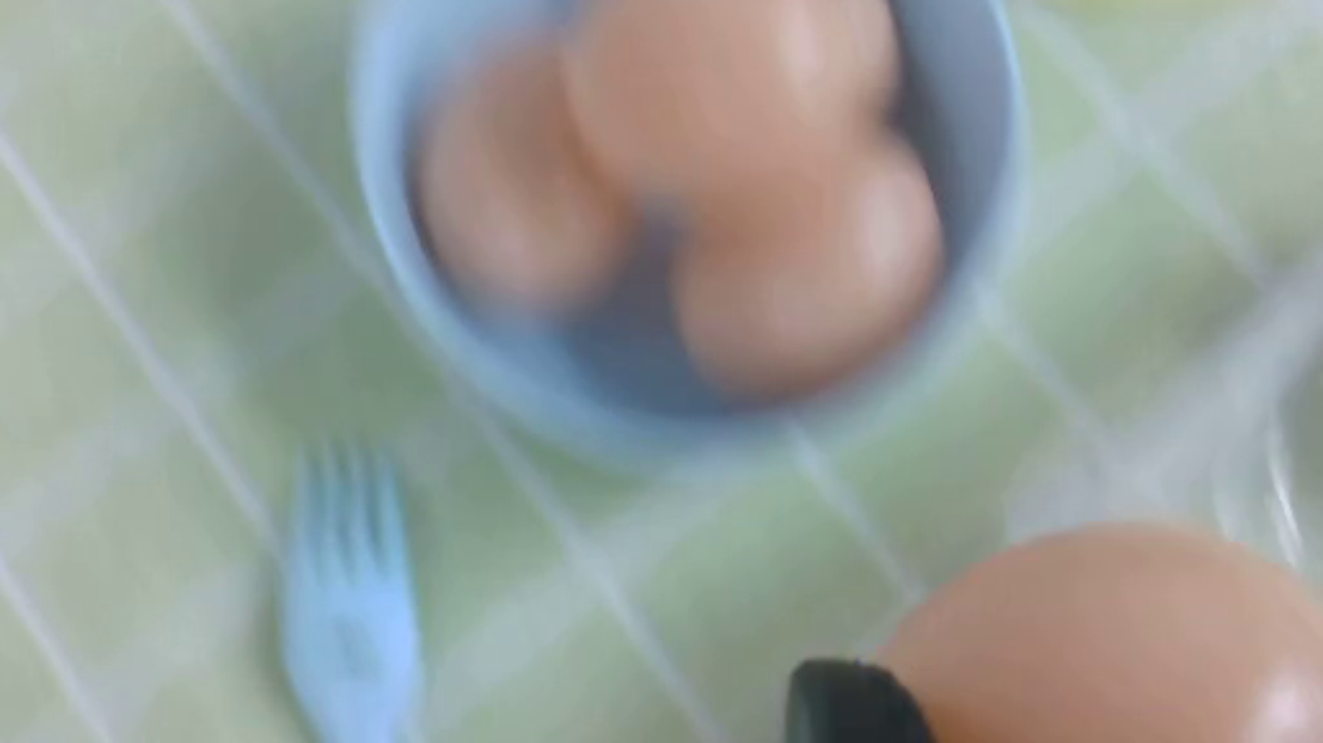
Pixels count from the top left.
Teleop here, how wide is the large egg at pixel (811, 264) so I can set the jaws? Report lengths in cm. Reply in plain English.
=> The real-world width of the large egg at pixel (811, 264) is close to 5.1 cm.
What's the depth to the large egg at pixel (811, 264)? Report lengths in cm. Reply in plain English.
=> Looking through the camera, the large egg at pixel (811, 264) is about 27.7 cm away.
